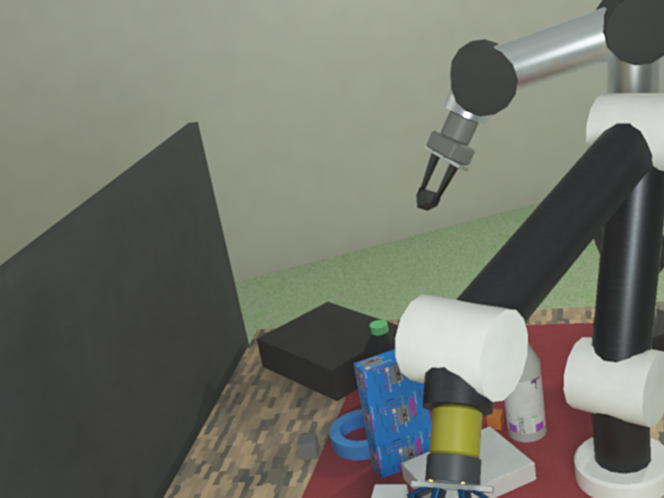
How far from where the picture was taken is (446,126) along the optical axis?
4.811ft

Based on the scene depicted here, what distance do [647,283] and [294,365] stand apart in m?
0.706

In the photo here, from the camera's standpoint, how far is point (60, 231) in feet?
3.947

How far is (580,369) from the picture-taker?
115.0cm

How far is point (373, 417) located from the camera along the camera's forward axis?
127.7 cm

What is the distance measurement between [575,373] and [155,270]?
0.716 metres

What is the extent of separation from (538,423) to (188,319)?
652 millimetres

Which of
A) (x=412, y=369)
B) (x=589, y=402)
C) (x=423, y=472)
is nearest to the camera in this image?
(x=412, y=369)

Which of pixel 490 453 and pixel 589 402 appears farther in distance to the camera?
pixel 490 453

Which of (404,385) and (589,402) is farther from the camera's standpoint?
(404,385)

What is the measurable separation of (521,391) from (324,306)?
1.839ft

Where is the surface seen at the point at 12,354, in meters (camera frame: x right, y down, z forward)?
(-0.390, 0.129, 1.072)

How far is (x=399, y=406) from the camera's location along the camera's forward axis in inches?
50.72

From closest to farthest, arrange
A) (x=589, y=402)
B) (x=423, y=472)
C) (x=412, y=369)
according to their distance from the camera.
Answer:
(x=412, y=369)
(x=589, y=402)
(x=423, y=472)

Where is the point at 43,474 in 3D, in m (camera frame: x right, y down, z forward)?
(-0.366, 0.287, 1.114)

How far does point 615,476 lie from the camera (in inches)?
46.13

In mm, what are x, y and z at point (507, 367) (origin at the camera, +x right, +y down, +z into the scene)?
(187, 126, 930)

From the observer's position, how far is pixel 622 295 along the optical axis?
1116mm

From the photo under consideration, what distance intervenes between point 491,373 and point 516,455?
406mm

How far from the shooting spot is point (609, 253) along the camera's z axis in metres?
1.128

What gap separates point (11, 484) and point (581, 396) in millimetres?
726

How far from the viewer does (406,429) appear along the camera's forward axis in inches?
51.36
